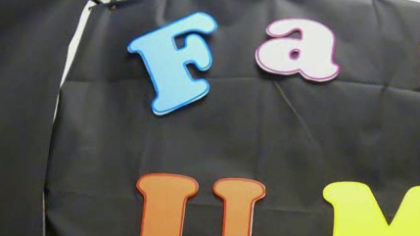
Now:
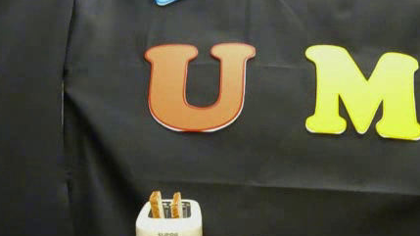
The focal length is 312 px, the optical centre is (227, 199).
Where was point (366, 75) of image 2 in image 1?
[389, 218]
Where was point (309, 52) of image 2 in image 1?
[328, 191]
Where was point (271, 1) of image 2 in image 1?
[287, 118]
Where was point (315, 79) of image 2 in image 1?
[332, 226]
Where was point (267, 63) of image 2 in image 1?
[278, 205]
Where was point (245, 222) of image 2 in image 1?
out of view
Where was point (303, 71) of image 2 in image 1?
[319, 217]
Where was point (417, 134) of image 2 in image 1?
out of view
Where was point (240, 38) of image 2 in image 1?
[248, 171]
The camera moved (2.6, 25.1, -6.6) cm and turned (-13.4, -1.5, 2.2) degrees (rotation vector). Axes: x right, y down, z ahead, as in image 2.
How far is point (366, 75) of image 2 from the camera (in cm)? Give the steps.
Same point in image 1: (389, 218)
Lens distortion: too large to triangulate
Depth by eye ≈ 70.7 cm
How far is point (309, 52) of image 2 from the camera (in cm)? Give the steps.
Same point in image 1: (328, 191)
Lens distortion: too large to triangulate
Depth by eye ≈ 72.2 cm
